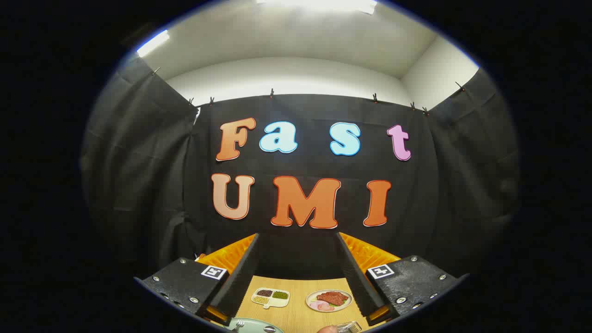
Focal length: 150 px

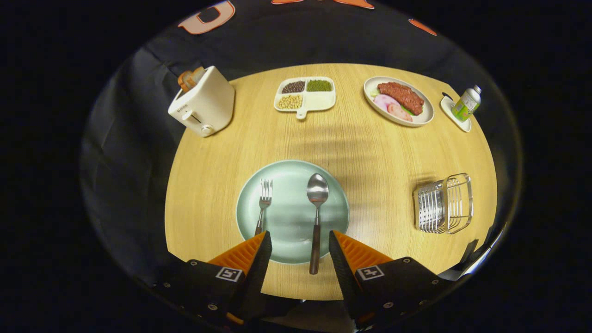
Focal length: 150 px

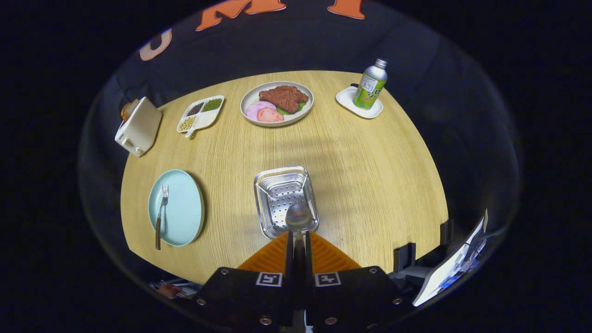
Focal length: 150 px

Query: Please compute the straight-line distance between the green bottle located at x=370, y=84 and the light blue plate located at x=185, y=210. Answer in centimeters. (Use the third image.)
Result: Around 57 centimetres.
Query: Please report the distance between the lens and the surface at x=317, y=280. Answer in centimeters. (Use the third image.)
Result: The camera is 6 centimetres from the surface at x=317, y=280.
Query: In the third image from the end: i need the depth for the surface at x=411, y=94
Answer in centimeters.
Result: Its depth is about 126 centimetres.
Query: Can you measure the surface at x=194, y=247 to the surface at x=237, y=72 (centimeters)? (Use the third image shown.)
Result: I get 75 centimetres.
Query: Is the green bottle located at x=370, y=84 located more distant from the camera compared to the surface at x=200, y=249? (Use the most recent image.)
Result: Yes
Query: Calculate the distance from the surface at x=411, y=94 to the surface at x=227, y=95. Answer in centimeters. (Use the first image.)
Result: Roughly 212 centimetres.
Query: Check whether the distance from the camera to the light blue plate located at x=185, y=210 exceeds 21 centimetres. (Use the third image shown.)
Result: Yes
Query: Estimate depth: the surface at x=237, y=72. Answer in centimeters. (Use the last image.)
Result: Approximately 48 centimetres.
